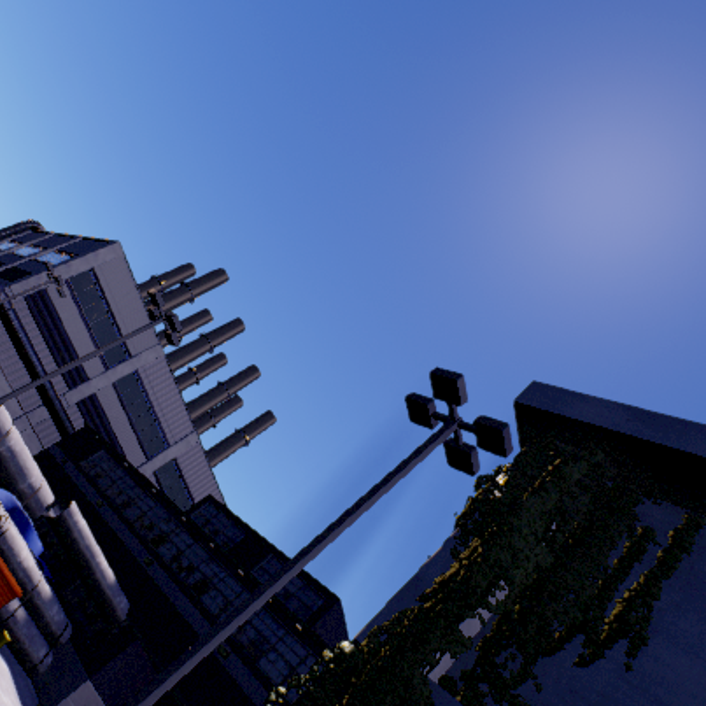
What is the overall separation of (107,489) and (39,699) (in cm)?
1105

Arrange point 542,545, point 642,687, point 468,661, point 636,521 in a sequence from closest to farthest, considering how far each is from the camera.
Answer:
point 642,687, point 468,661, point 542,545, point 636,521

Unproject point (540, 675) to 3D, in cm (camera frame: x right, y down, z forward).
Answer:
(230, 401, 768)

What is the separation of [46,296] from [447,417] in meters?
31.5

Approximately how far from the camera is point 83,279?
3577 centimetres

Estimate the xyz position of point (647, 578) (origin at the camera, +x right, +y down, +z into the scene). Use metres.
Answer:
(4.00, 3.06, 8.46)

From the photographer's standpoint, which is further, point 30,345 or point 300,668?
point 30,345

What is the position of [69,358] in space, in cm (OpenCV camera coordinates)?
(-1921, 24, 3617)

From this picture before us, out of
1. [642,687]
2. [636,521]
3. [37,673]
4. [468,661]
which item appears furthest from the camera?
[37,673]

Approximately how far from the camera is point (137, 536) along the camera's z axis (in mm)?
25114

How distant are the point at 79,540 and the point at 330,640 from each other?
10990 mm

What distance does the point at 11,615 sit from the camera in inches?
730

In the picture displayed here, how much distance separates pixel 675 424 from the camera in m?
9.41

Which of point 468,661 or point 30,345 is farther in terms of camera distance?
point 30,345

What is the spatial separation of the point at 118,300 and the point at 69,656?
2347 centimetres

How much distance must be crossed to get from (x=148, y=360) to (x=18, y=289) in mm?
10109

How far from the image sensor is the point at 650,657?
300 inches

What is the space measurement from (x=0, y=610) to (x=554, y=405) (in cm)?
1873

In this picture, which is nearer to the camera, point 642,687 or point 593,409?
point 642,687

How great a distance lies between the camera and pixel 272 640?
19.6m

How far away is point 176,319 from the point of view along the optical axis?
68.7 ft

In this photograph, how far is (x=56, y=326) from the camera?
115 ft

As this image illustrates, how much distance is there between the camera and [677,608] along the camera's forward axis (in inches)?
319
